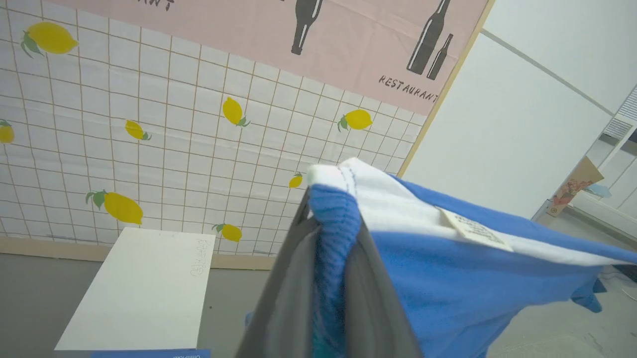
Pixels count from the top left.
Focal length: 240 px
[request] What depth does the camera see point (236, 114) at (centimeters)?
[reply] 50.7 cm.
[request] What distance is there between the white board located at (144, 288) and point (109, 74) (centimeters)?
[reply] 41.9 cm.
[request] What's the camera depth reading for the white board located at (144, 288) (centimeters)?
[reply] 48.2 cm.
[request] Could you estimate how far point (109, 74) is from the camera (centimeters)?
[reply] 41.7 cm.
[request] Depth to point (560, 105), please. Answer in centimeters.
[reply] 95.4 cm.
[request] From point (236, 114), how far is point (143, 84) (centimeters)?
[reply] 17.2 cm.
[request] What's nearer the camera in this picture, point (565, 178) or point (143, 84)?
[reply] Point (143, 84).
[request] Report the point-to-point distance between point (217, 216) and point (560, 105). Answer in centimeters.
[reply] 136.2 cm.
